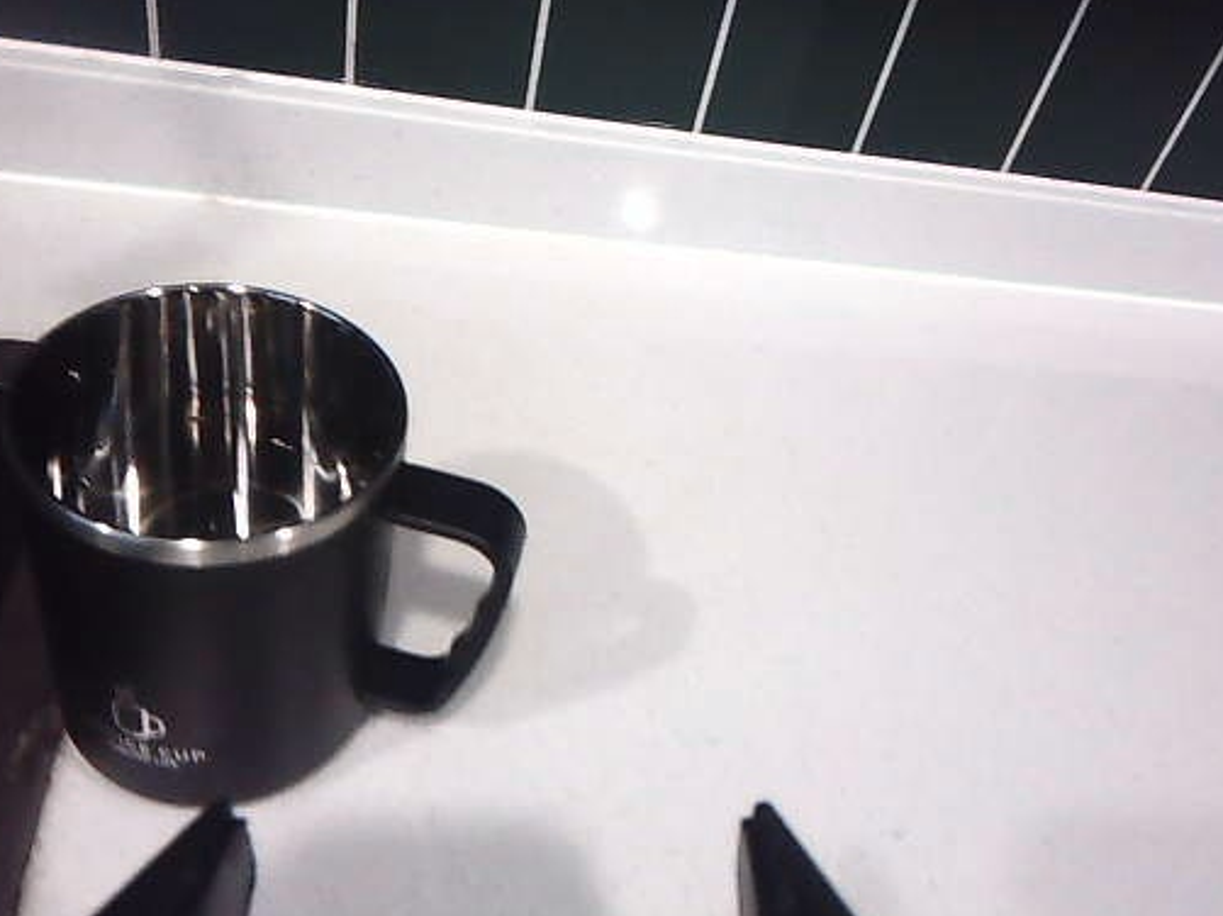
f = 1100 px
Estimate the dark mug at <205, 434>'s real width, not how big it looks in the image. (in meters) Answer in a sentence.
Measured across, the dark mug at <205, 434> comes to 0.098 meters.
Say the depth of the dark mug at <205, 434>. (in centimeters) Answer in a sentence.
The camera is separated from the dark mug at <205, 434> by 28.8 centimeters.
